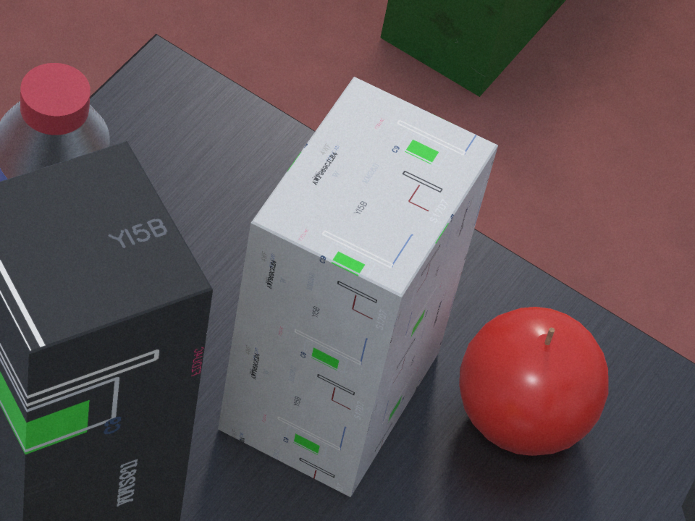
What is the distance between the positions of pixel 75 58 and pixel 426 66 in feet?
1.12

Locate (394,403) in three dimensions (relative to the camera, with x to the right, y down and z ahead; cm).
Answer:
(2.1, 6.3, 103.7)

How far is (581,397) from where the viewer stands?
1.03 metres

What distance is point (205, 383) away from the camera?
107.1cm

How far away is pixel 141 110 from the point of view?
45.69 inches

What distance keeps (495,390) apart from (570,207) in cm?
120.1

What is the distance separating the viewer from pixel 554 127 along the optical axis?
2274 millimetres

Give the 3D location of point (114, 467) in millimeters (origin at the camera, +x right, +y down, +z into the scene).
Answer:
(-93, 82, 934)

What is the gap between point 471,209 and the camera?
38.83 inches

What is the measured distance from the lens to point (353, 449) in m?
1.01

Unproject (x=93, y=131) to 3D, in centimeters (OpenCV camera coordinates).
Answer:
(-11.2, -5.7, 103.6)

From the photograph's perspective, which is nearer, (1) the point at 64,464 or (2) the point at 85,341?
(2) the point at 85,341

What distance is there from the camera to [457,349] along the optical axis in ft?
3.61

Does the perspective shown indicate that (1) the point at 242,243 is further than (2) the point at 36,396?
Yes

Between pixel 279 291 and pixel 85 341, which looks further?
pixel 279 291

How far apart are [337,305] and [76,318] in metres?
0.14

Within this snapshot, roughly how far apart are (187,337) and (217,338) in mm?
205

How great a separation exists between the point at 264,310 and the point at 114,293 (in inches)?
4.99

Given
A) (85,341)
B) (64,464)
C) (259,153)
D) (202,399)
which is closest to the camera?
(85,341)

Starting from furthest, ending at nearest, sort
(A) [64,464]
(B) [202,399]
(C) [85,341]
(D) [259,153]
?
(D) [259,153] > (B) [202,399] > (A) [64,464] > (C) [85,341]

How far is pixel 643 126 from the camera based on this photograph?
2.29 metres

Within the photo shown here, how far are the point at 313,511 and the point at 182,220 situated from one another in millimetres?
167

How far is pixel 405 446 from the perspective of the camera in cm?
106.5
